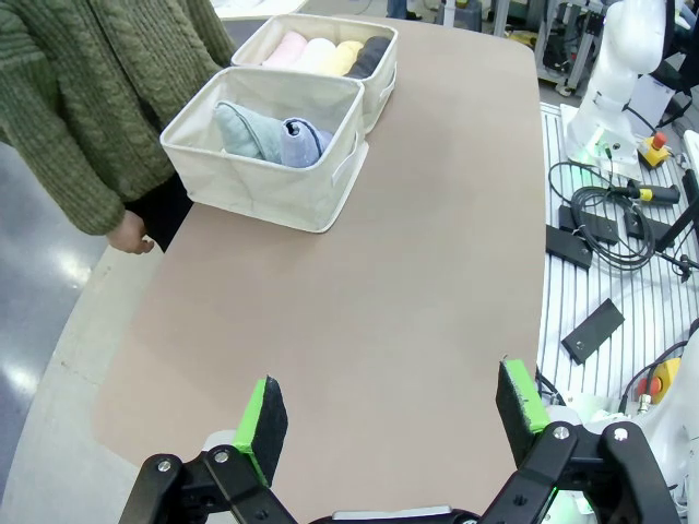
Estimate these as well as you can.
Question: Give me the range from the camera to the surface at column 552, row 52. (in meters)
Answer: Close to 2.079 m.

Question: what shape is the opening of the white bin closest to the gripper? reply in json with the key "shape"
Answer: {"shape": "rectangular"}

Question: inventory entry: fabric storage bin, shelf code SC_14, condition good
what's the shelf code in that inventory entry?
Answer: The shelf code is SC_14.

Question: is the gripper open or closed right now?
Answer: The gripper is open.

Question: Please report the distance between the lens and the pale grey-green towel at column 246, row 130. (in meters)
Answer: I'd estimate 0.523 m.

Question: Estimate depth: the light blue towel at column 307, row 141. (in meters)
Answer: 0.471 m, roughly.

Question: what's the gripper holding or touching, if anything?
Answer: It isn't holding or touching anything.

